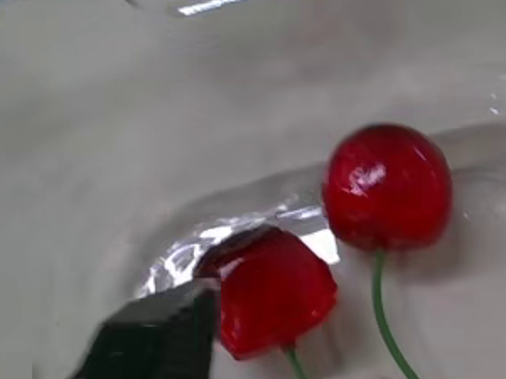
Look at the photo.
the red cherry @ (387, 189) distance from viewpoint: 15.0 cm.
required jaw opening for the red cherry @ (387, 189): 3.0 cm.
